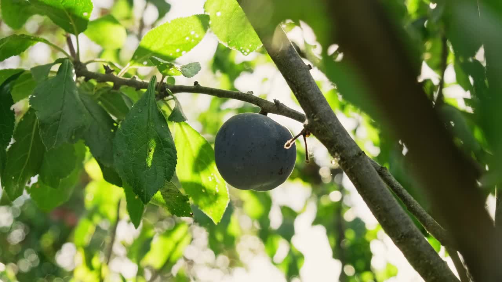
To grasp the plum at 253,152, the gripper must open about 4.0 cm.
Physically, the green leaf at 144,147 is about 6.0 cm in length.
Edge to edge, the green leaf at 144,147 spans 2.9 cm.
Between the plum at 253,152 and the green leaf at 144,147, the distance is 6.0 cm.
